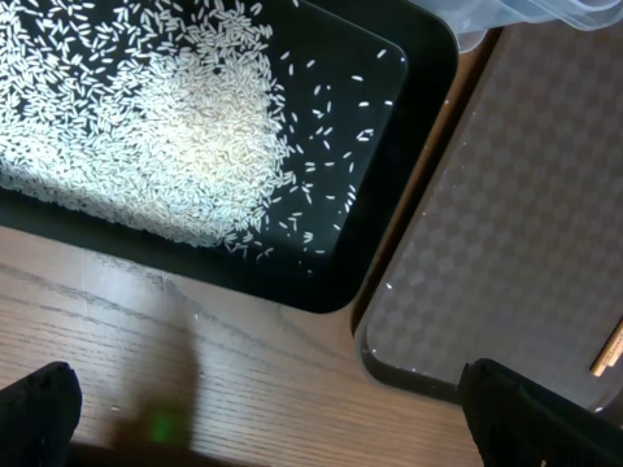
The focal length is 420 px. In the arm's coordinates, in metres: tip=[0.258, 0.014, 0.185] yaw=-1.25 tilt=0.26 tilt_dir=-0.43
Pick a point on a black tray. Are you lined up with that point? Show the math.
Black tray: pixel (332, 31)
Going straight down, the gripper lands at: (214, 209)
Error right in the image ≈ 0.075 m
Error up in the image ≈ 0.110 m
Image right, in the arm's axes = (cos(yaw), sin(yaw)) = (cos(-1.25), sin(-1.25)) = (0.315, -0.949)
Image up, in the arm's axes = (-sin(yaw), cos(yaw)) = (0.949, 0.315)
Move = error right × image right + error up × image up = 0.075 × (0.315, -0.949) + 0.110 × (0.949, 0.315) = (0.128, -0.037) m
Target = tip + move = (0.258, 0.014) + (0.128, -0.037) = (0.386, -0.023) m
Distance to move = √(0.128² + (-0.037)²) = 0.133 m
Lined up (within 0.02 m)? 0.133 ≥ 0.02, so no
